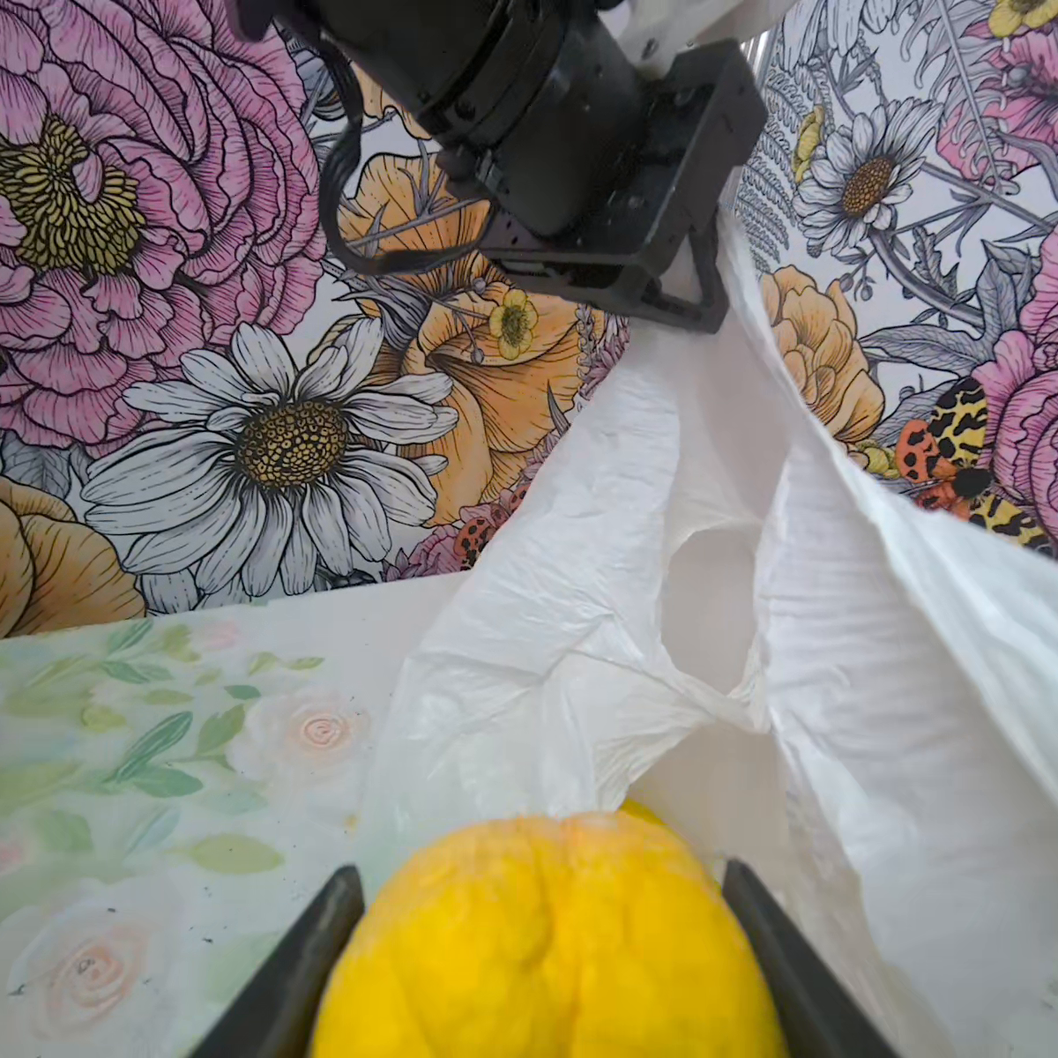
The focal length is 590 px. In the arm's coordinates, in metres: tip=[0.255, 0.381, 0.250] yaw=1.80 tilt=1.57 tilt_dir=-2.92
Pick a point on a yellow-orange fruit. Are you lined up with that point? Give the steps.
Yellow-orange fruit: pixel (546, 954)
Where the gripper would land if it went straight down: (535, 899)
Error right in the image ~ -0.001 m
Error up in the image ~ -0.019 m
Image right, in the arm's axes = (cos(yaw), sin(yaw)) = (cos(1.80), sin(1.80)) = (-0.227, 0.974)
Image up, in the arm's axes = (-sin(yaw), cos(yaw)) = (-0.974, -0.227)
Move = error right * image right + error up * image up = -0.001 * (-0.227, 0.974) + (-0.019) * (-0.974, -0.227) = (0.019, 0.003) m
New position = tip + move = (0.255, 0.381) + (0.019, 0.003) = (0.274, 0.384) m
Length of the move = sqrt(0.019**2 + 0.003**2) = 0.019 m
Lined up (within 0.02 m)? 0.019 < 0.02, so yes
